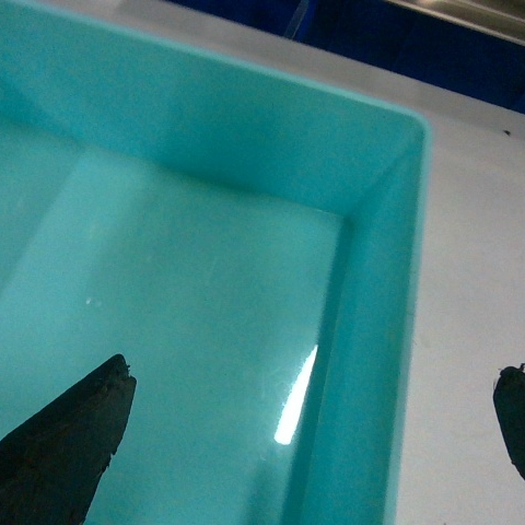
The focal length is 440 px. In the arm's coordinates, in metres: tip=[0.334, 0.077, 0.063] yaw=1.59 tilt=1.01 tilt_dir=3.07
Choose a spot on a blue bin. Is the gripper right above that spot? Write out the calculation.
Blue bin: pixel (198, 213)
Going straight down, the gripper lands at: (253, 444)
Gap right in the image ≈ -0.043 m
Gap up in the image ≈ 0.145 m
Image right, in the arm's axes = (cos(yaw), sin(yaw)) = (cos(1.59), sin(1.59)) = (-0.019, 1.000)
Image up, in the arm's axes = (-sin(yaw), cos(yaw)) = (-1.000, -0.019)
Move = gap right × image right + gap up × image up = -0.043 × (-0.019, 1.000) + 0.145 × (-1.000, -0.019) = (-0.144, -0.046) m
Goal = tip + move = (0.334, 0.077) + (-0.144, -0.046) = (0.190, 0.031) m
Distance to move = √((-0.144)² + (-0.046)²) = 0.151 m
Lined up (within 0.02 m)? 0.151 ≥ 0.02, so no
